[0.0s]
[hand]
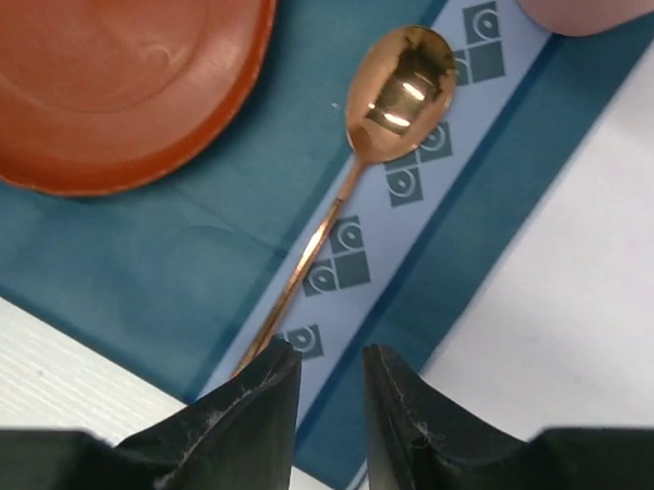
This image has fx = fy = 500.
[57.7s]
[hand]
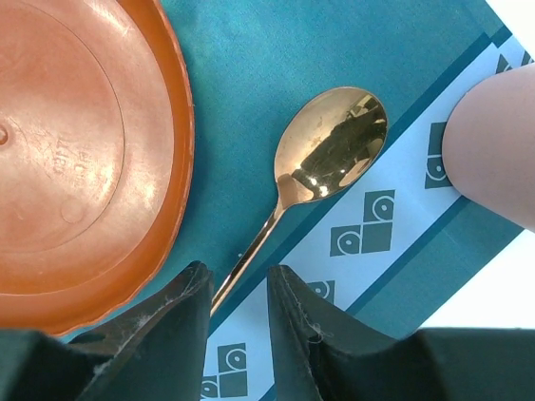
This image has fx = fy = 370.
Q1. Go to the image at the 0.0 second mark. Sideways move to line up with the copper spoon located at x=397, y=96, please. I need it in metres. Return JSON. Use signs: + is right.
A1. {"right_m": 0.026}

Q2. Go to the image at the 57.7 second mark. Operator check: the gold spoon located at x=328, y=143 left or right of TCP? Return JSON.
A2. {"estimate": "right"}

